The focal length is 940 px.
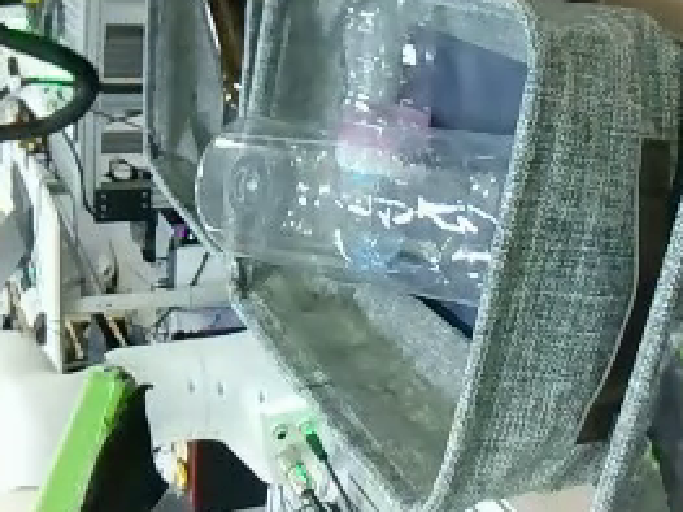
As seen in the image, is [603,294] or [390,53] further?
[390,53]

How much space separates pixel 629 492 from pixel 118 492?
251 mm

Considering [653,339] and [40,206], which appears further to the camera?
[40,206]

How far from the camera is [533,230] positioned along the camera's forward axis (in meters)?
0.333

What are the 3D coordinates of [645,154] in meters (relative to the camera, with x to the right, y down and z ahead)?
(0.115, -0.037, 0.343)

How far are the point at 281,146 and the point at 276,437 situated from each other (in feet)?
1.677

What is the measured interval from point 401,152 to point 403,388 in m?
0.144

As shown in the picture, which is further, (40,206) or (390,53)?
(40,206)

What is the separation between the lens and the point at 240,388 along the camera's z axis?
999 mm

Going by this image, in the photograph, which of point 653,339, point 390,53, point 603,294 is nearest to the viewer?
point 653,339

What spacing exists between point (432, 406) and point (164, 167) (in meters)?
0.458

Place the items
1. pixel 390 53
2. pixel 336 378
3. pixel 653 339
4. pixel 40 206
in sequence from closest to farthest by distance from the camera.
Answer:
pixel 653 339 → pixel 336 378 → pixel 390 53 → pixel 40 206

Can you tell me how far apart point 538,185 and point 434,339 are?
8.71 inches

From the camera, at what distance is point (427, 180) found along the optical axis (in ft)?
1.787

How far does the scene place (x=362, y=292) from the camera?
0.608 metres

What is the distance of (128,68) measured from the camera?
2420 mm

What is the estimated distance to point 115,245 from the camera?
2.721m

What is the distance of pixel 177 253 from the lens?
9.158ft

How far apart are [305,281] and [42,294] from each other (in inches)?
79.57

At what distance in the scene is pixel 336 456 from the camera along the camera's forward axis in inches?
39.99

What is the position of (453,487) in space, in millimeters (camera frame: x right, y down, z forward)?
(44, 93, 369)

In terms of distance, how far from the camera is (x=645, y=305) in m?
0.364

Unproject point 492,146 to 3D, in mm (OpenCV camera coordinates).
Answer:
(80, -58, 497)
